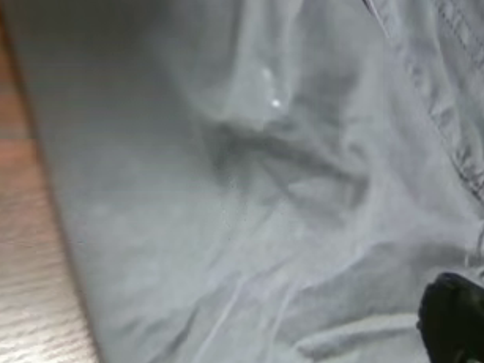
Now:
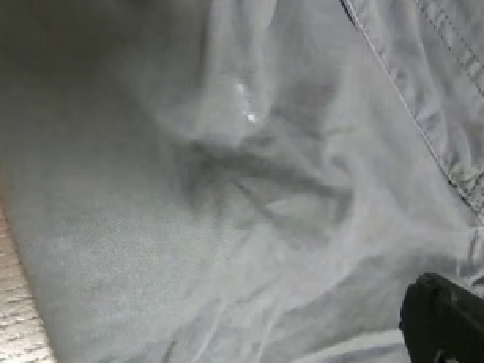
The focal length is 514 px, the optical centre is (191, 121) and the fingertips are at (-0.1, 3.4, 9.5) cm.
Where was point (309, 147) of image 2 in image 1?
[329, 134]
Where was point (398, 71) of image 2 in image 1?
[414, 67]
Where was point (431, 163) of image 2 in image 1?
[443, 156]
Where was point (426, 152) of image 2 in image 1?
[439, 145]
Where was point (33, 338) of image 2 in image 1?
[67, 299]
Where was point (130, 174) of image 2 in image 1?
[162, 148]
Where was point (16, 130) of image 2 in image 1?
[60, 104]
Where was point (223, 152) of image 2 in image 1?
[248, 134]
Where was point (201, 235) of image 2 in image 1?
[226, 209]
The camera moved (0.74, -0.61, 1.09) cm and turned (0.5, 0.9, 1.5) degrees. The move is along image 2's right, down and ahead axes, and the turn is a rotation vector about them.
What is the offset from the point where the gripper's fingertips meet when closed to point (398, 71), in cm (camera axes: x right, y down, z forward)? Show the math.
Same point in image 1: (414, 67)
Lens distortion: small
Without the rotation = (414, 67) rotated by (-0.5, -0.9, -1.5) degrees = (403, 66)
Parallax in x = 403 − 398 = 5 px, too small to triangulate
Depth ≈ 23.3 cm
Right of the camera = (x − centre x) × depth / focal length = (398 − 191) × 23.3 / 514 = 9.4 cm
Down from the camera = (y − centre y) × depth / focal length = (71 − 121) × 23.3 / 514 = -2.3 cm
From the fingertips = (right, down, depth) − fingertips = (9.4, -2.3, 23.3) − (-0.1, 3.4, 9.5) = (9.5, -5.7, 13.8) cm
Between the fingers? no
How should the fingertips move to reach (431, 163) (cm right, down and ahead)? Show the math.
Same point in image 1: (443, 156)
Lens distortion: small, but the parallax is too slight for a reliable depth
Depth ≈ 24.2 cm
Right of the camera = (x − centre x) × depth / focal length = (431 − 191) × 24.2 / 514 = 11.3 cm
Down from the camera = (y − centre y) × depth / focal length = (163 − 121) × 24.2 / 514 = 2.0 cm
From the fingertips = (right, down, depth) − fingertips = (11.3, 2.0, 24.2) − (-0.1, 3.4, 9.5) = (11.4, -1.4, 14.7) cm
Between the fingers? no
